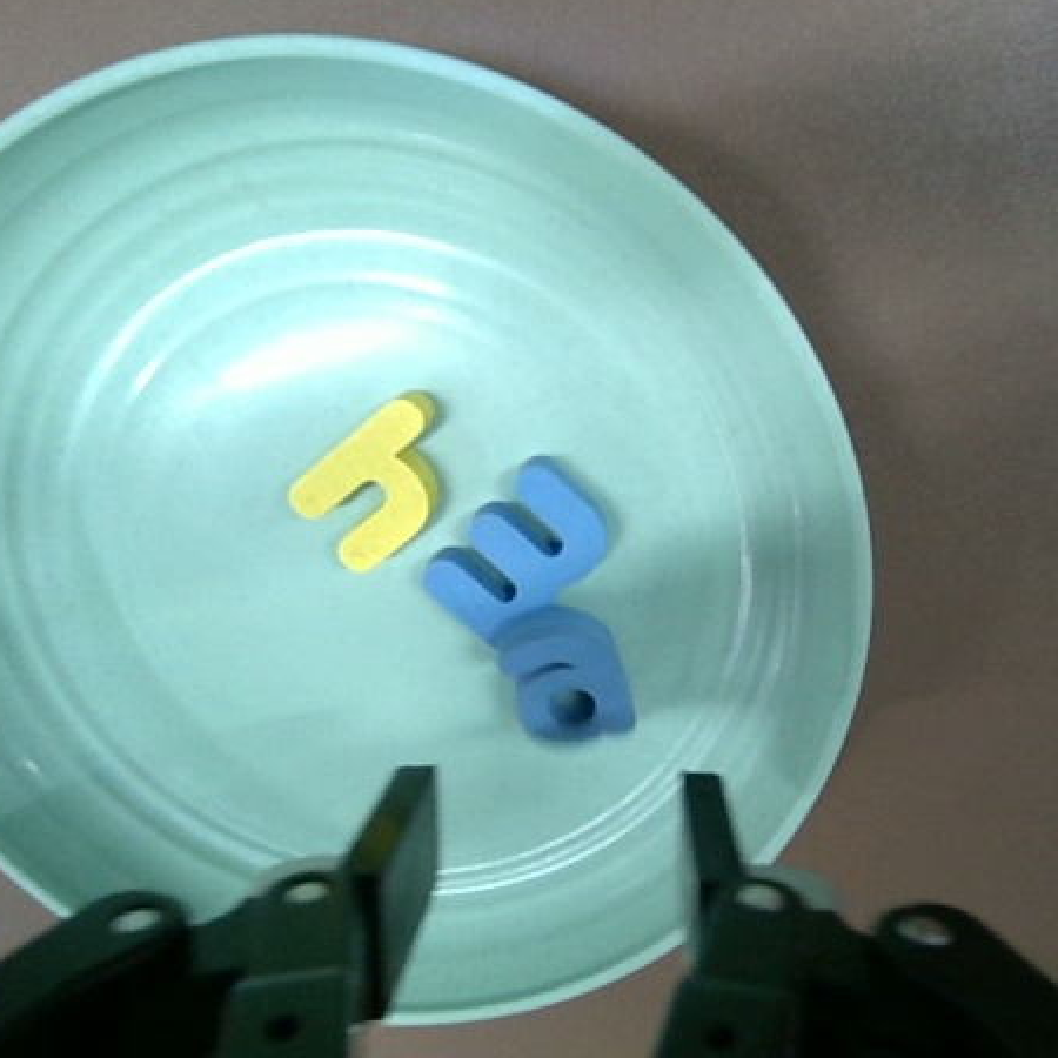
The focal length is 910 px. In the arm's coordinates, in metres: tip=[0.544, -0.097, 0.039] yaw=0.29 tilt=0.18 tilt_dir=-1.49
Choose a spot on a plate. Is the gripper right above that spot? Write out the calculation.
Plate: pixel (226, 245)
Where the gripper would land: (573, 738)
Offset right in the picture ≈ -0.063 m
Offset up in the picture ≈ 0.107 m
Picture right, in the arm's axes = (cos(yaw), sin(yaw)) = (cos(0.29), sin(0.29)) = (0.958, 0.286)
Picture up, in the arm's axes = (-sin(yaw), cos(yaw)) = (-0.286, 0.958)
Move = offset right · picture right + offset up · picture up = -0.063 · (0.958, 0.286) + 0.107 · (-0.286, 0.958) = (-0.091, 0.084) m
New position = tip + move = (0.544, -0.097) + (-0.091, 0.084) = (0.453, -0.013) m
Distance to move = √((-0.091)² + 0.084²) = 0.124 m
Lined up (within 0.02 m)? 0.124 ≥ 0.02, so no
